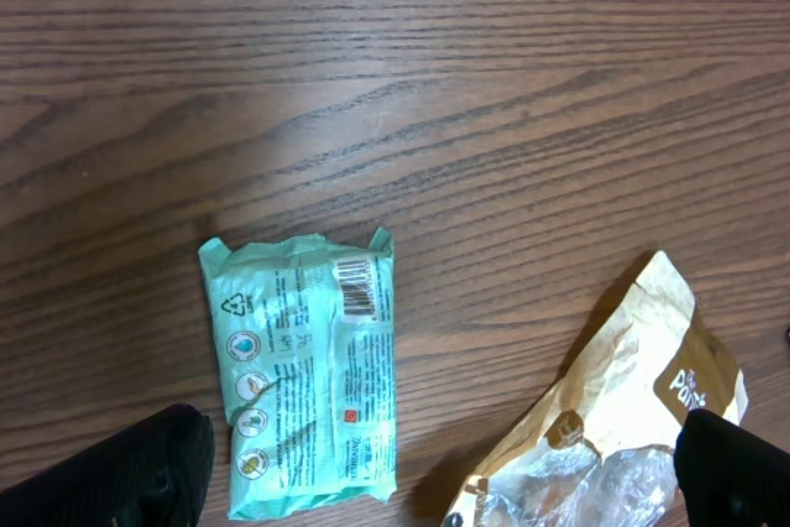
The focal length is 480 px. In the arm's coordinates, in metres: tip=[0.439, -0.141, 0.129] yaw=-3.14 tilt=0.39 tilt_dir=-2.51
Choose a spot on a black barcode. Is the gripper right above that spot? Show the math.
Black barcode: pixel (354, 275)
Going straight down, the gripper lands at: (345, 286)
Error right in the picture: about 0.005 m
Error up in the picture: about 0.004 m
Picture right, in the arm's axes = (cos(yaw), sin(yaw)) = (cos(-3.14), sin(-3.14)) = (-1.000, -0.002)
Picture up, in the arm's axes = (-sin(yaw), cos(yaw)) = (0.002, -1.000)
Move = error right * picture right + error up * picture up = 0.005 * (-1.000, -0.002) + 0.004 * (0.002, -1.000) = (-0.005, -0.004) m
Goal = tip + move = (0.439, -0.141) + (-0.005, -0.004) = (0.434, -0.145) m
Length of the move = sqrt((-0.005)^2 + (-0.004)^2) = 0.006 m
Lined up (within 0.02 m)? 0.006 < 0.02, so yes
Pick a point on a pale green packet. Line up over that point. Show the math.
Pale green packet: pixel (300, 292)
Going straight down, the gripper lands at: (345, 286)
Error right in the picture: about -0.018 m
Error up in the picture: about -0.001 m
Picture right, in the arm's axes = (cos(yaw), sin(yaw)) = (cos(-3.14), sin(-3.14)) = (-1.000, -0.002)
Picture up, in the arm's axes = (-sin(yaw), cos(yaw)) = (0.002, -1.000)
Move = error right * picture right + error up * picture up = -0.018 * (-1.000, -0.002) + (-0.001) * (0.002, -1.000) = (0.018, 0.001) m
Goal = tip + move = (0.439, -0.141) + (0.018, 0.001) = (0.457, -0.140) m
Length of the move = sqrt(0.018^2 + 0.001^2) = 0.018 m
Lined up to begin with (within 0.02 m)? 0.018 < 0.02, so yes
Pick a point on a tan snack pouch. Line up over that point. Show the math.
Tan snack pouch: pixel (580, 470)
Going straight down, the gripper lands at: (345, 286)
Error right in the picture: about 0.123 m
Error up in the picture: about -0.113 m
Picture right, in the arm's axes = (cos(yaw), sin(yaw)) = (cos(-3.14), sin(-3.14)) = (-1.000, -0.002)
Picture up, in the arm's axes = (-sin(yaw), cos(yaw)) = (0.002, -1.000)
Move = error right * picture right + error up * picture up = 0.123 * (-1.000, -0.002) + (-0.113) * (0.002, -1.000) = (-0.123, 0.113) m
Goal = tip + move = (0.439, -0.141) + (-0.123, 0.113) = (0.316, -0.028) m
Length of the move = sqrt((-0.123)^2 + 0.113^2) = 0.167 m
Lined up to begin with (within 0.02 m)? 0.167 >= 0.02, so no
